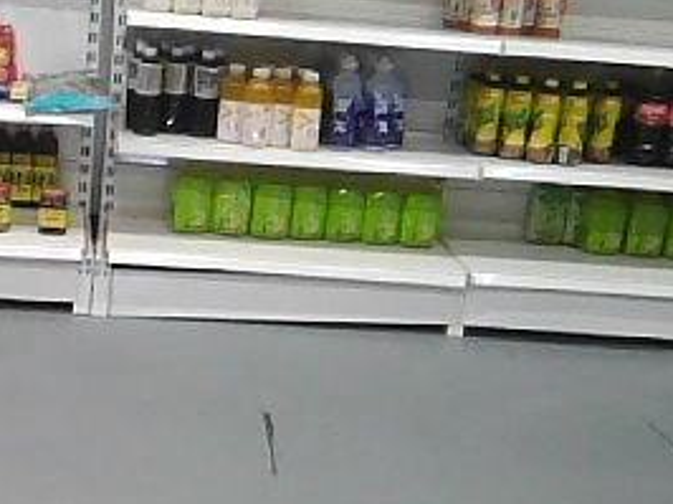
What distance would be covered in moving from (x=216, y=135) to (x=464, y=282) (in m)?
0.727

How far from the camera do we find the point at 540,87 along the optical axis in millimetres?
3054

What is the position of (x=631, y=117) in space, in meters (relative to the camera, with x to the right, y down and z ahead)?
(0.711, -0.323, 3.164)

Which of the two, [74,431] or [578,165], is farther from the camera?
[578,165]

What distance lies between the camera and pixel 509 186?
10.752ft

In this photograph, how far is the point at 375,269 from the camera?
3141mm

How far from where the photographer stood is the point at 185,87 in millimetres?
2912

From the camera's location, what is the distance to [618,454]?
2592 mm

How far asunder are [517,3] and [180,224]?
0.953 metres

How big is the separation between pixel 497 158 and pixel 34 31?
45.89 inches

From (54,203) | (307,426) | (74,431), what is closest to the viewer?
(74,431)

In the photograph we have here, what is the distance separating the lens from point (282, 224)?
3244 millimetres

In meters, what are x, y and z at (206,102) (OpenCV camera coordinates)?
(-0.303, -0.348, 2.923)

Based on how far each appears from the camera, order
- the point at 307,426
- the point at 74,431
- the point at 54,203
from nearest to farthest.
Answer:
the point at 74,431
the point at 307,426
the point at 54,203

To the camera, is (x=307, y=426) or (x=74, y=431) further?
(x=307, y=426)

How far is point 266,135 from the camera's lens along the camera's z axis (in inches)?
114.41

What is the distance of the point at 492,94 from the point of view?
305.1 centimetres

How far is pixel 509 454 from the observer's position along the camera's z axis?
99.15 inches

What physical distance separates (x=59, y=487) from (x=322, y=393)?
2.681 ft

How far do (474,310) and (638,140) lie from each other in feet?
1.867

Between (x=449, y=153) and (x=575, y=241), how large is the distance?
56.8cm

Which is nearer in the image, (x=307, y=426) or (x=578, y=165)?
(x=307, y=426)

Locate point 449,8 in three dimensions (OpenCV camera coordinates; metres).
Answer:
(0.272, -0.593, 3.144)
